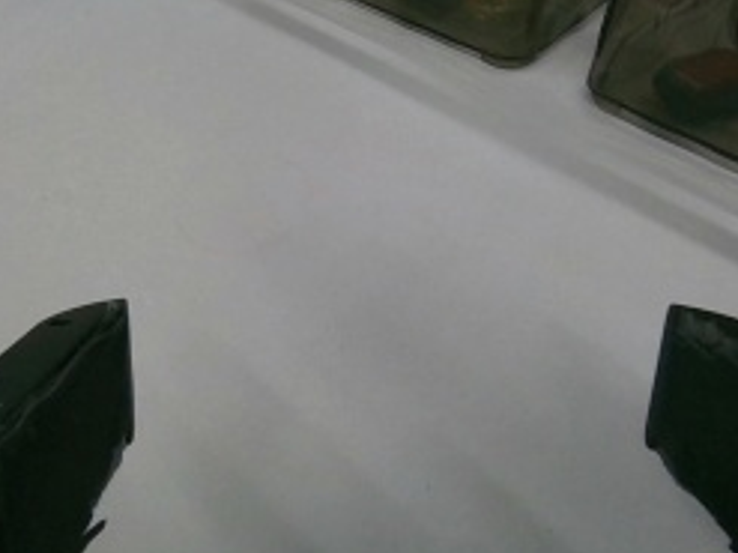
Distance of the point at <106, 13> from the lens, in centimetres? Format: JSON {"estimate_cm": 25.2}
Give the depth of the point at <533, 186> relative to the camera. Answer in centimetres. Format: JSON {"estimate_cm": 18.0}
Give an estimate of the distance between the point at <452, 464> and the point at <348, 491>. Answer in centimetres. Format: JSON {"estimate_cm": 2.2}
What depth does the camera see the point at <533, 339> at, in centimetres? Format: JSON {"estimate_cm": 14.9}
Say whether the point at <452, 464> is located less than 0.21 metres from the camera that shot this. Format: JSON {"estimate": true}
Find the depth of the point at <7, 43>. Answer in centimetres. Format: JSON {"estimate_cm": 24.2}
